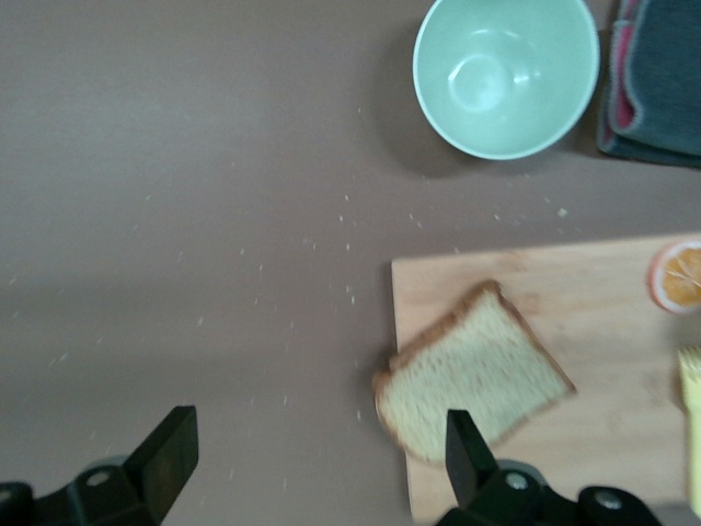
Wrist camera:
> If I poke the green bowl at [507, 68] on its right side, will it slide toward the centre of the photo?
Yes.
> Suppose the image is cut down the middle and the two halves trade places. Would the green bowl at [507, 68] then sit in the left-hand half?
Yes.
